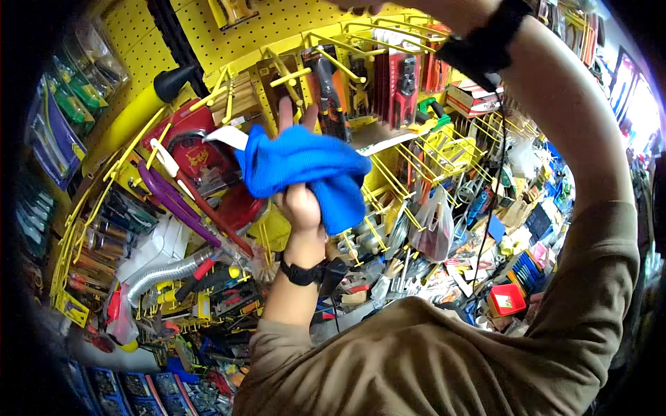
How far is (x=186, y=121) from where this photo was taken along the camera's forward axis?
308mm

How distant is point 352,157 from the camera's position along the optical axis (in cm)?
25.5

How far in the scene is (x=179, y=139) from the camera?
327mm

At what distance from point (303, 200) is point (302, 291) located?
0.17 m

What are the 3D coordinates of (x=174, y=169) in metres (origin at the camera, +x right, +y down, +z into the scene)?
(-0.285, -0.060, 0.270)

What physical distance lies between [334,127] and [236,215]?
1.110 feet

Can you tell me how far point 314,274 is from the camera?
12.55 inches

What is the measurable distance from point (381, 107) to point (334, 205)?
363 millimetres

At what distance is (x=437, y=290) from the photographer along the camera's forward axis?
1376 mm

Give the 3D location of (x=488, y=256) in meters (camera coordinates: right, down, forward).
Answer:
(1.306, 0.462, 1.583)

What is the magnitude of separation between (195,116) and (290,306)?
39.1 cm

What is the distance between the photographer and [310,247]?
29.6 cm

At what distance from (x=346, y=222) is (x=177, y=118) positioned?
379 mm

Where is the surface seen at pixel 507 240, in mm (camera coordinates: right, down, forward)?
(1466, 313, 1490)

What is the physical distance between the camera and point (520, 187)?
43.06 inches

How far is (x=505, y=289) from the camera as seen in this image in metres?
1.05

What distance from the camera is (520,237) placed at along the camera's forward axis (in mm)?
1550
